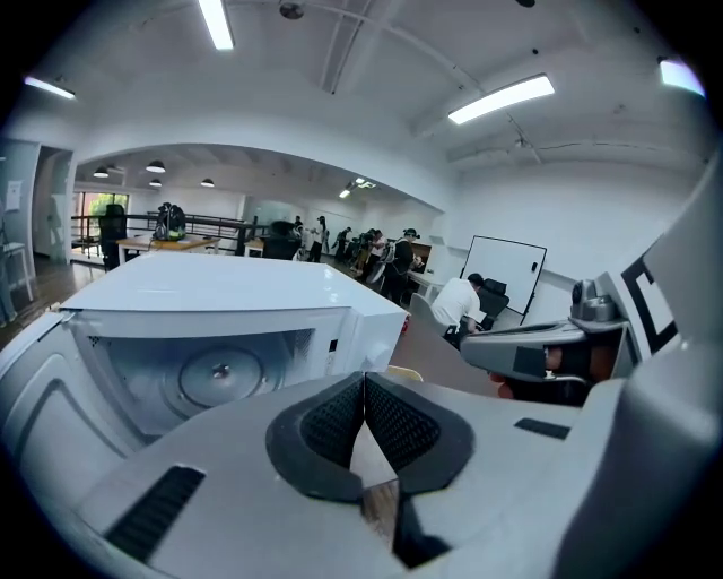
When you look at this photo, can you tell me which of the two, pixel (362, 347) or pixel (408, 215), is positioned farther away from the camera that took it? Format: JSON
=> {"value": "pixel (408, 215)"}
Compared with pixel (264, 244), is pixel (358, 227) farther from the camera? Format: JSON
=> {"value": true}
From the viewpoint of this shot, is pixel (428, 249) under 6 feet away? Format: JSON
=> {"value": false}
